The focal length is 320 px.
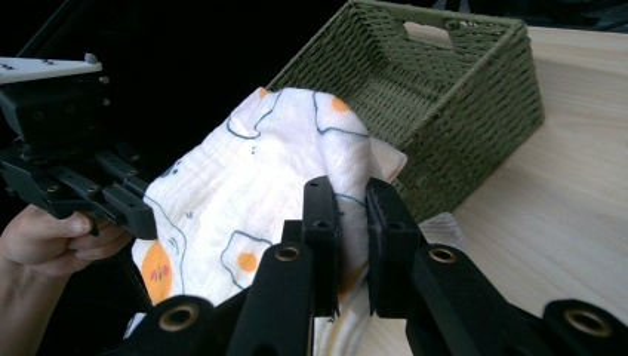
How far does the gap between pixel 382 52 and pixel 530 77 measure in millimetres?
244

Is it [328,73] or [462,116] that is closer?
[462,116]

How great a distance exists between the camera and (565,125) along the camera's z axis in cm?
30.0

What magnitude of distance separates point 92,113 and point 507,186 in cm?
35.5

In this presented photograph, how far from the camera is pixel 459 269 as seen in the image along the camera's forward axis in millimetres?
67

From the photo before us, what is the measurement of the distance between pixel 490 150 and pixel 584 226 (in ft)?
0.30

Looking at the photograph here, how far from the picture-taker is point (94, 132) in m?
0.24

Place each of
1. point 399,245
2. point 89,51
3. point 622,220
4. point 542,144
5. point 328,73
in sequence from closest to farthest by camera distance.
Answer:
point 399,245
point 622,220
point 542,144
point 328,73
point 89,51

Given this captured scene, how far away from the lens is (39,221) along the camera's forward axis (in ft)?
0.70

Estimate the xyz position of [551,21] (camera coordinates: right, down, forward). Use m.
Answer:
(0.818, -0.536, 1.097)

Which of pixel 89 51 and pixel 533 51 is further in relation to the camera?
pixel 89 51

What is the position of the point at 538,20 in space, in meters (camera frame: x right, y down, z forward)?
(0.792, -0.555, 1.124)

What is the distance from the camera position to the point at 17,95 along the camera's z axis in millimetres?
198

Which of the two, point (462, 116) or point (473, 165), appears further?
point (473, 165)

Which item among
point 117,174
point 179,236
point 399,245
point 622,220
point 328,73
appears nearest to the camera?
point 399,245

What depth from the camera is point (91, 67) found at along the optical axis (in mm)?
216

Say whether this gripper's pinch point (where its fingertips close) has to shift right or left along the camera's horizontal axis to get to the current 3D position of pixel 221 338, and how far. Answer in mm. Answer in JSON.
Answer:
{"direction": "left", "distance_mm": 25}

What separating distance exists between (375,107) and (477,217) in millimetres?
218

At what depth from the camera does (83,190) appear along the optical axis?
0.631 feet

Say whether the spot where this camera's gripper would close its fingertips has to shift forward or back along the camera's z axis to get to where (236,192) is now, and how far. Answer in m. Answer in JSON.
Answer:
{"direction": "forward", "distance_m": 0.047}

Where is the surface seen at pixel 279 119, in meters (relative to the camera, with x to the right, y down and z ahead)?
(-0.018, -0.030, 0.166)

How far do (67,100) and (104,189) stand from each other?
2.88 inches

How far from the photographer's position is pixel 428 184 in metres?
0.28

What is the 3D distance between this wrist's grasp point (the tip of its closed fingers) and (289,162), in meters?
0.04

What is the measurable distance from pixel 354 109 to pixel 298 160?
0.37 meters

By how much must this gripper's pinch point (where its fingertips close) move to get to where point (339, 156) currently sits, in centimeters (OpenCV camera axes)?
(0.1, -1.4, 0.5)

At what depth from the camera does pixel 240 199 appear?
0.15 m
